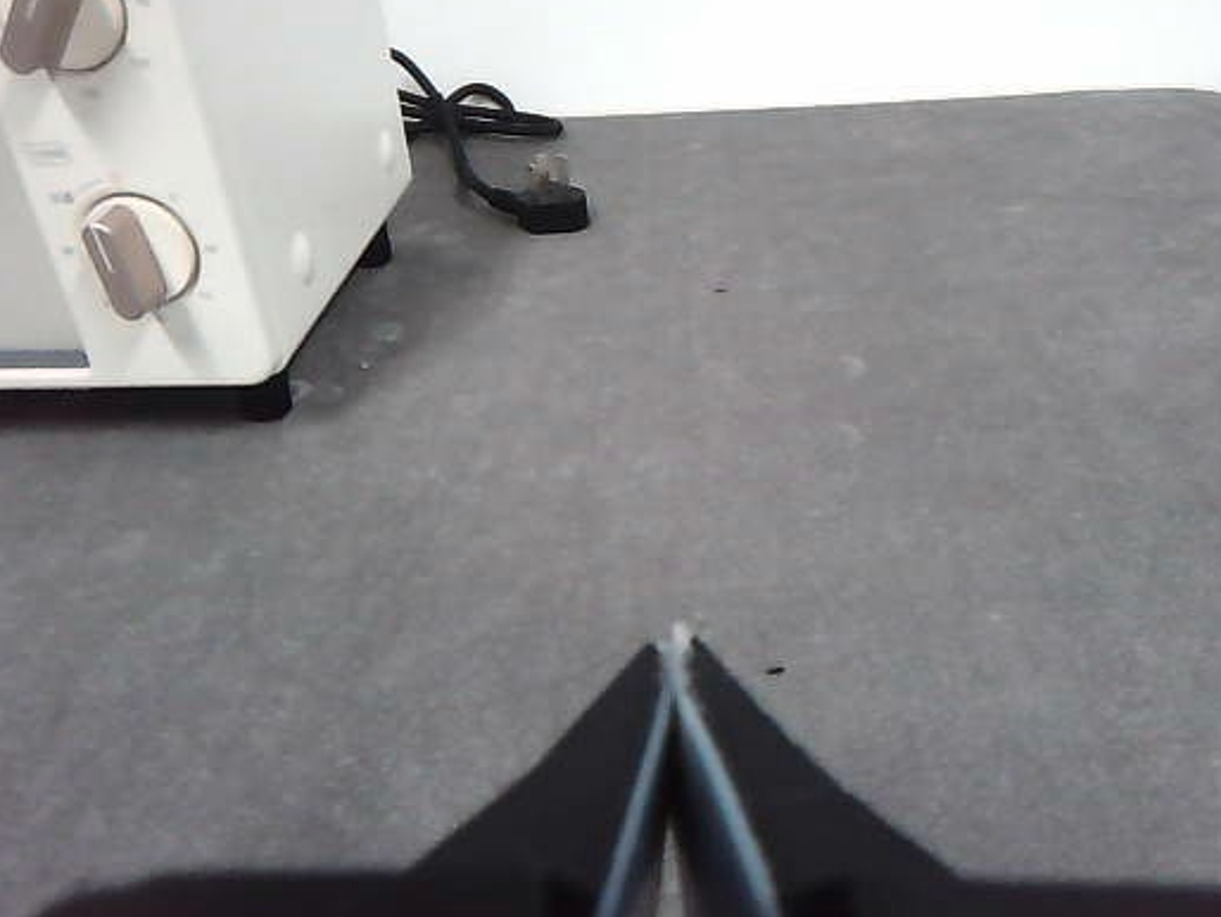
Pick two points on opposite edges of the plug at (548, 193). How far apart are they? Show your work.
Real span ~ 3.3 cm
Edges: (523, 193), (585, 193)
Apparent span = 585 - 523 = 62 px
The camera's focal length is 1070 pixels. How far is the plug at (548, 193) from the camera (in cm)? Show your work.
Distance = focal length * real span / apparent span = 1070 * 3.3 / 62 = 57.0 cm
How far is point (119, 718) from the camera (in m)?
0.284
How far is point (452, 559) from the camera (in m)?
0.336
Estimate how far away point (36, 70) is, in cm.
30.4
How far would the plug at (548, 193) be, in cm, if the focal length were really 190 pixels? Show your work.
Distance = focal length * real span / apparent span = 190 * 3.3 / 62 = 10.1 cm
